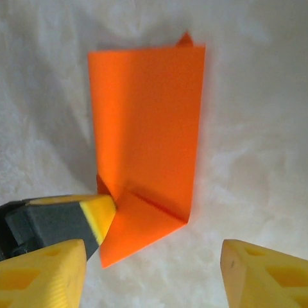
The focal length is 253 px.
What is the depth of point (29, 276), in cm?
7.1
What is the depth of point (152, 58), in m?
0.153
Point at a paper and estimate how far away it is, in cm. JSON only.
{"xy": [146, 128], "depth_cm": 16.7}
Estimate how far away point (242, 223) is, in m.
0.135
